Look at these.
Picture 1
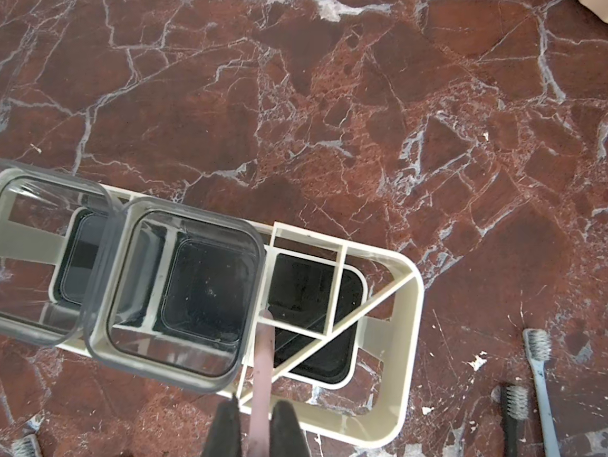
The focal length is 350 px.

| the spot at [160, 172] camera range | 28.0 centimeters |
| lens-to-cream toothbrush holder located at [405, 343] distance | 16.9 centimeters |
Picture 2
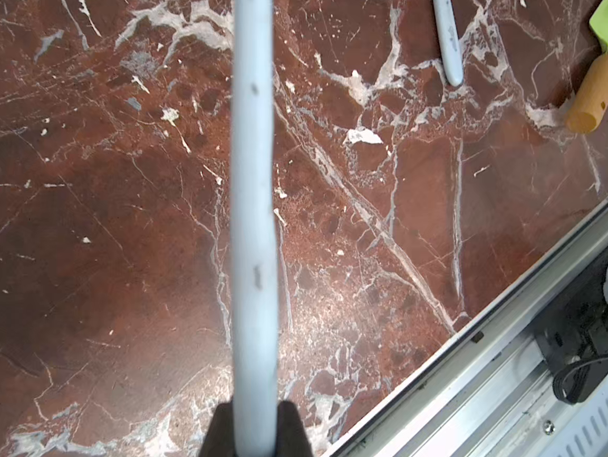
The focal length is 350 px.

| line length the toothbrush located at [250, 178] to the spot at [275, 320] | 2.6 centimeters |
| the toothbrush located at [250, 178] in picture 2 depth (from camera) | 6.1 centimeters |
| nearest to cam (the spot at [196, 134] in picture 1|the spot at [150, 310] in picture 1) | The spot at [150, 310] in picture 1 |
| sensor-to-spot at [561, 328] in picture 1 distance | 29.3 centimeters |
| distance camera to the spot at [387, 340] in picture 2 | 25.6 centimeters |
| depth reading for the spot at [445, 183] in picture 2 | 28.4 centimeters |
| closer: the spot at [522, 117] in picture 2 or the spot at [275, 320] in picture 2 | The spot at [275, 320] in picture 2 |
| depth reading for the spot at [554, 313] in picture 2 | 30.8 centimeters |
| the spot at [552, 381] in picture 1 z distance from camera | 28.6 centimeters |
